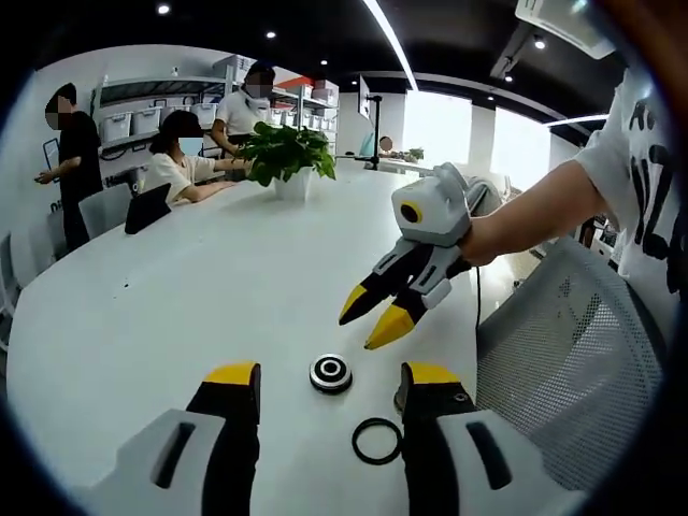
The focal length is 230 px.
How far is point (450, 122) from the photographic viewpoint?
4.141 metres

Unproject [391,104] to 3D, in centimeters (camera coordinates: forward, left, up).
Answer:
(456.2, -126.5, 388.2)

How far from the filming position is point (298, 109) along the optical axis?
9.912 feet

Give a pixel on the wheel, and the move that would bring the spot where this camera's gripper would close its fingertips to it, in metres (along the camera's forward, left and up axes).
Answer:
(330, 373), offset (0.086, 0.013, -0.050)

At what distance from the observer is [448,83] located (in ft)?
11.348

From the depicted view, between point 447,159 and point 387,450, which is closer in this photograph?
point 387,450

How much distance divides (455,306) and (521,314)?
11.6 centimetres

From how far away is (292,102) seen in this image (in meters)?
3.154

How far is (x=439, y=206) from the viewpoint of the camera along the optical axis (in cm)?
20.0

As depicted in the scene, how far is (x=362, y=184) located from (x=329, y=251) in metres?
0.807

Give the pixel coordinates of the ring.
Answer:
(376, 441)

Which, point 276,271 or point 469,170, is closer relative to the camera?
point 276,271

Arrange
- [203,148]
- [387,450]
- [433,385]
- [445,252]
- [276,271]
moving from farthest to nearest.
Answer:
[203,148], [276,271], [445,252], [387,450], [433,385]

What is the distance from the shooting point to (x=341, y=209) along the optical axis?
740 millimetres

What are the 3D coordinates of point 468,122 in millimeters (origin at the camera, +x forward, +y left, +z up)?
(3958, -2975, 3260)

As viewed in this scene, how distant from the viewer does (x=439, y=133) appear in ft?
14.313

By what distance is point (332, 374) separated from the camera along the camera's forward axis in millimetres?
200

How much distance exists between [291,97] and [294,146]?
3140 mm

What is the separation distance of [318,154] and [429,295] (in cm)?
70.6
